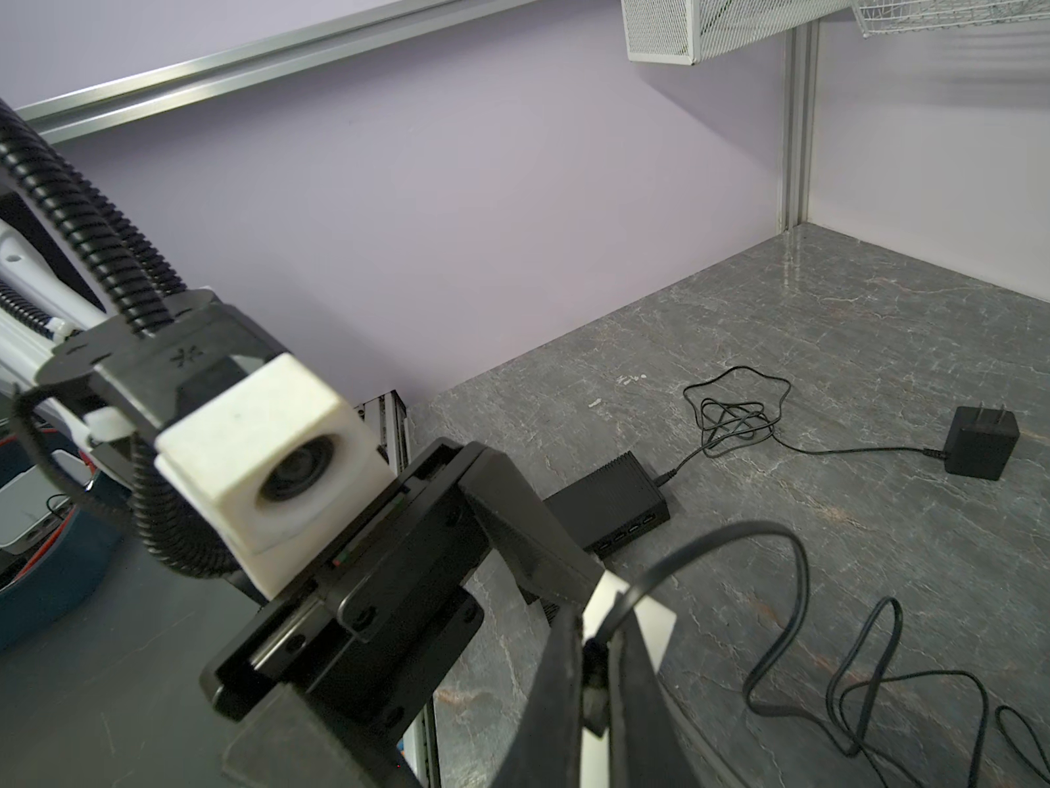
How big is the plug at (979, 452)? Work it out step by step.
Actual span ≈ 5.3 cm
Opposite edges: (976, 477), (986, 409)
Span in the image = √((986 - 976)² + (477 - 409)²) = 69 px
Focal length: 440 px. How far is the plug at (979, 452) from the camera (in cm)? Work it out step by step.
Depth = focal length × actual span / span in the image = 440 × 5.3 / 69 = 33.8 cm
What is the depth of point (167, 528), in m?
0.132
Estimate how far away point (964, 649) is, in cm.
27.9
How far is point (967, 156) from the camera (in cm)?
52.5
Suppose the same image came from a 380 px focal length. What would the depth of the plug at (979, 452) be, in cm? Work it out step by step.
Depth = focal length × actual span / span in the image = 380 × 5.3 / 69 = 29.2 cm
